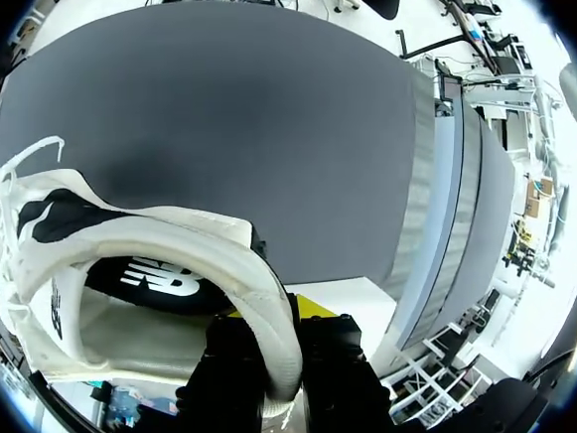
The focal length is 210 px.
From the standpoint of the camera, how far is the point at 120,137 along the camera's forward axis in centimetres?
29.9

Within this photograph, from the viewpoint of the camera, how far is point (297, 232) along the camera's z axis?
0.462m

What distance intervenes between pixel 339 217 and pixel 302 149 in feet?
0.594

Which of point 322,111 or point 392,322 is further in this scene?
point 392,322

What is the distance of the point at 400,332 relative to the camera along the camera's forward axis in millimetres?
880

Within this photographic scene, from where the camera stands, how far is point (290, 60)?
14.37 inches

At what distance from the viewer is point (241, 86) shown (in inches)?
13.91

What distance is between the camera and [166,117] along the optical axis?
0.323 m

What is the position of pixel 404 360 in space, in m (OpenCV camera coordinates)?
(2.007, 2.471, 2.545)

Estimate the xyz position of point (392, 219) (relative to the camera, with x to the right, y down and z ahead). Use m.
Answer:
(0.296, 0.010, 0.544)

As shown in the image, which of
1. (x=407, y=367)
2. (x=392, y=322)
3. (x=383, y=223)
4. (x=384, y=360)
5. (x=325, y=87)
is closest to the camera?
(x=325, y=87)

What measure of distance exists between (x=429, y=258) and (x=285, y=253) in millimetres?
742

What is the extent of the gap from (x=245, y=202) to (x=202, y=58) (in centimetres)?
32.5

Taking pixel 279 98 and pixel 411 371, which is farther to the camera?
pixel 411 371

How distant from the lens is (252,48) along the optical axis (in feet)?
1.098

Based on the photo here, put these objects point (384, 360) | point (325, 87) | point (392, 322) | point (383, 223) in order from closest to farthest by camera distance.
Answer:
1. point (325, 87)
2. point (383, 223)
3. point (392, 322)
4. point (384, 360)

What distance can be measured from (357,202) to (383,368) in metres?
3.286

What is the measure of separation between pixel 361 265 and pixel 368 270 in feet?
0.121

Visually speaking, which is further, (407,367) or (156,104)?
(407,367)

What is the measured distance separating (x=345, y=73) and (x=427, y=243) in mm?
799

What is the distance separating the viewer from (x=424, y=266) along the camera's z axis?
81.5cm

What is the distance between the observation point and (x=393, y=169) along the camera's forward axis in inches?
19.95

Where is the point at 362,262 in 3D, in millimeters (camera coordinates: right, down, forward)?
(205, 127, 543)
